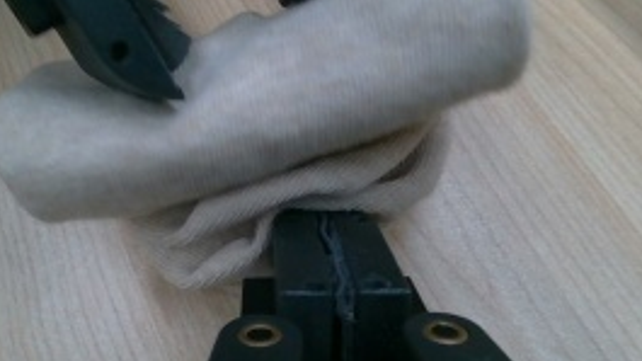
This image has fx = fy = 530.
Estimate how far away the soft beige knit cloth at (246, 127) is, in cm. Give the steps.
True span ≈ 7.6 cm
Endpoints: (44, 217), (525, 4)
Span in the image = √((525 − 44)² + (217 − 4)²) = 526 px
Distance from the camera = focal length × true span / span in the image = 530 × 7.6 / 526 = 7.7 cm
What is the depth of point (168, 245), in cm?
8.9
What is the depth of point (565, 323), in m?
0.107
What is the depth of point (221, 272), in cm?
9.2
